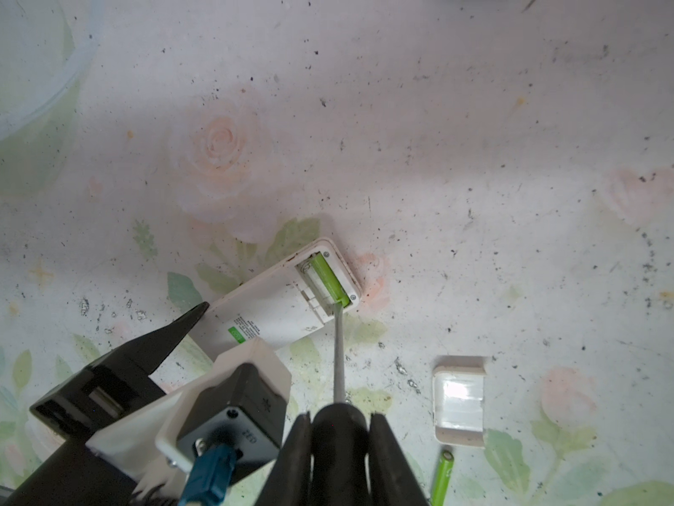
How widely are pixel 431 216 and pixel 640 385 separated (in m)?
0.170

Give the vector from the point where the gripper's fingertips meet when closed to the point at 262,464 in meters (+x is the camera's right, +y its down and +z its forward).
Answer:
(-0.029, 0.022, 0.015)

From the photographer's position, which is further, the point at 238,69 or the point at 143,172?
the point at 143,172

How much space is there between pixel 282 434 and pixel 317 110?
0.191m

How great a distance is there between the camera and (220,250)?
0.241 metres

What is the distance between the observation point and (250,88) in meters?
0.219

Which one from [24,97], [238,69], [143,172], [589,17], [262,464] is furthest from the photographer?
[24,97]

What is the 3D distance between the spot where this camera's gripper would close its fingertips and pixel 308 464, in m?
0.018

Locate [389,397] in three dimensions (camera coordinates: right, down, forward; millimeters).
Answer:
(42, 109, 222)

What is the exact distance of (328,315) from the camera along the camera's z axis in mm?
212

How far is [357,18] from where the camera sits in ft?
0.644

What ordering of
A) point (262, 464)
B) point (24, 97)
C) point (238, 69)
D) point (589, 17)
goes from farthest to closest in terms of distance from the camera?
1. point (24, 97)
2. point (238, 69)
3. point (589, 17)
4. point (262, 464)

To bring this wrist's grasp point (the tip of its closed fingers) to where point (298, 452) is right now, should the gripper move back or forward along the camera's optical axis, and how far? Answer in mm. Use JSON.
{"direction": "back", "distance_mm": 20}

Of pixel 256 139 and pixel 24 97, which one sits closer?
pixel 256 139

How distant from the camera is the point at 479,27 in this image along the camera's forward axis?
0.180m

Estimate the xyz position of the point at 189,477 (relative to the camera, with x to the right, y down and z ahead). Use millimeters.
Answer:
(-51, 73, 95)

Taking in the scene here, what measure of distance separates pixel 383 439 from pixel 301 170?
180 mm

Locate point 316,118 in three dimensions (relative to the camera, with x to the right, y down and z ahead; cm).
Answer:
(-1.5, -9.0, 21.0)

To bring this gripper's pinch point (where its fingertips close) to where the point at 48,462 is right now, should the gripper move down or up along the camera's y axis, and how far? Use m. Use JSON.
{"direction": "down", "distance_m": 0.040}

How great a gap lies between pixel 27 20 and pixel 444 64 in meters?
0.353

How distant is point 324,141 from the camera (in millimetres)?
211

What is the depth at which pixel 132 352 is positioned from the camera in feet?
0.514

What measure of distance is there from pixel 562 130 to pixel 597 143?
0.069 feet

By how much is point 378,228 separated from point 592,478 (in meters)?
0.227

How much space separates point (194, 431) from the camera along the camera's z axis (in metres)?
0.101

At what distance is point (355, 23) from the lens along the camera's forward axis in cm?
19.7
